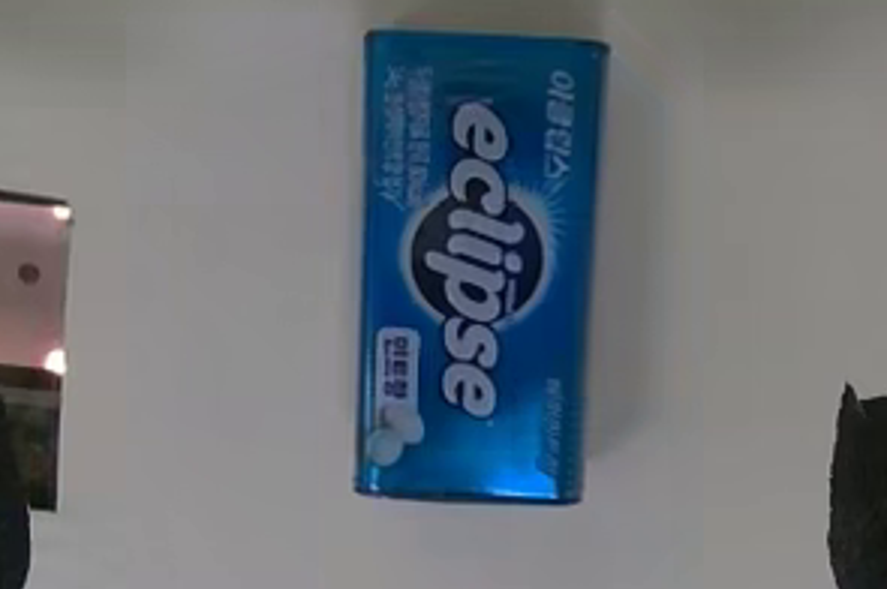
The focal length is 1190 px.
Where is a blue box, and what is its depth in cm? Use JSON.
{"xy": [482, 121], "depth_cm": 18.7}
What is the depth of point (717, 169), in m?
0.212
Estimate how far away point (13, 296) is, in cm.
21.5
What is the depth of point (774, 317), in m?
0.217
